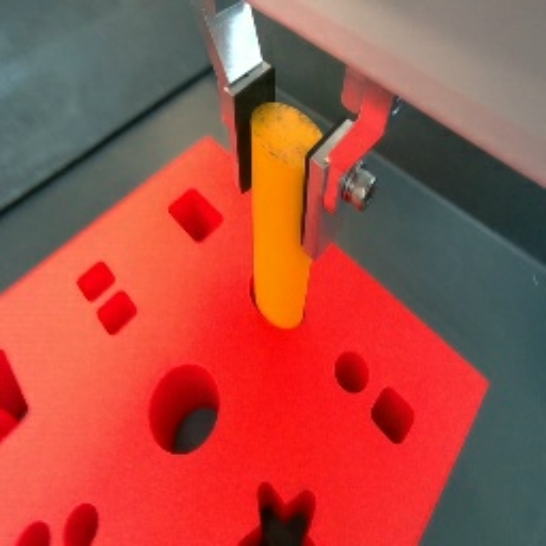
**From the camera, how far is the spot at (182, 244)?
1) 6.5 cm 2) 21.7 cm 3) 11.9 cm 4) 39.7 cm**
2

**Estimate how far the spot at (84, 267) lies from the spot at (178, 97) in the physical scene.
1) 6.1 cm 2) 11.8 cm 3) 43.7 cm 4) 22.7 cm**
4

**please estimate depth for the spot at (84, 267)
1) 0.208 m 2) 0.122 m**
1

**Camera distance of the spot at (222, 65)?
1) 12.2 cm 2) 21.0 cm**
1

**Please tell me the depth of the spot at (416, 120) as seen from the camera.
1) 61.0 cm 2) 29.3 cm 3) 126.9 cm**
2

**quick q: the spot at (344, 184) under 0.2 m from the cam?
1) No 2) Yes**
2

